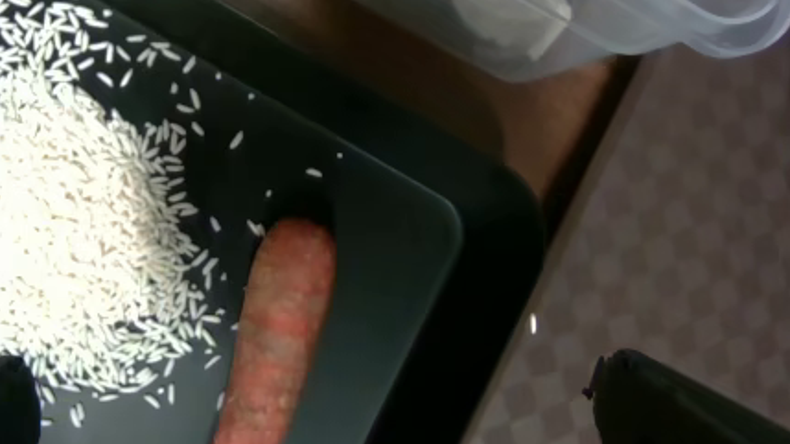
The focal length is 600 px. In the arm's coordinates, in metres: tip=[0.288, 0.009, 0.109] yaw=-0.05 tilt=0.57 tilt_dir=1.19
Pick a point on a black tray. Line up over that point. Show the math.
Black tray: pixel (437, 218)
Where the gripper would land: (243, 304)
Error right in the picture ~ 0.073 m
Error up in the picture ~ 0.029 m
Picture right, in the arm's axes = (cos(yaw), sin(yaw)) = (cos(-0.05), sin(-0.05)) = (0.999, -0.050)
Picture up, in the arm's axes = (-sin(yaw), cos(yaw)) = (0.050, 0.999)
Move = error right * picture right + error up * picture up = 0.073 * (0.999, -0.050) + 0.029 * (0.050, 0.999) = (0.074, 0.025) m
Goal = tip + move = (0.288, 0.009) + (0.074, 0.025) = (0.362, 0.034) m
Length of the move = sqrt(0.074**2 + 0.025**2) = 0.078 m
Already lined up (within 0.02 m)? 0.078 >= 0.02, so no
